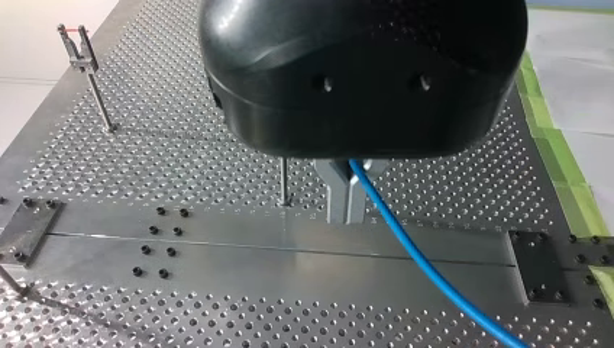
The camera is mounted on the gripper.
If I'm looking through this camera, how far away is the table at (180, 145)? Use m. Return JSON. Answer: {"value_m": 0.659}
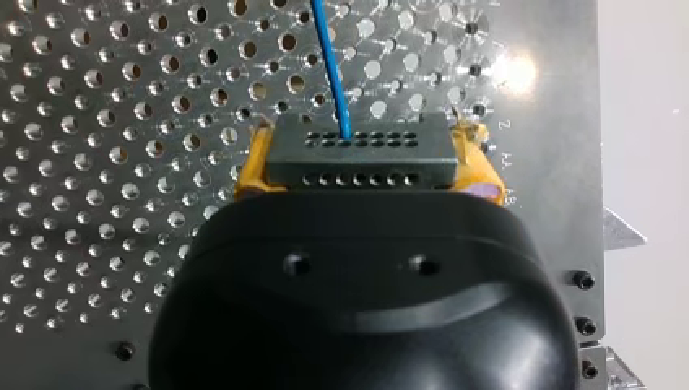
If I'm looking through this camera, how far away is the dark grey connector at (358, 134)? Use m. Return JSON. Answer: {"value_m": 0.127}
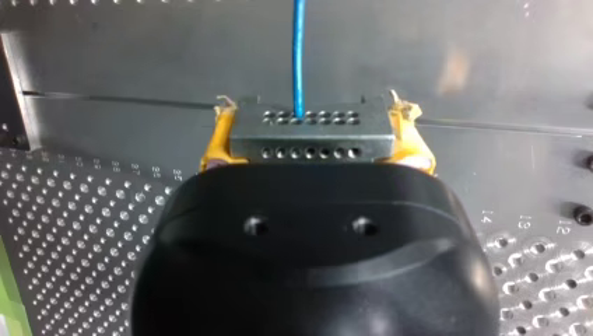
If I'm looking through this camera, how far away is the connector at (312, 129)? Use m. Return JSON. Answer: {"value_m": 0.122}
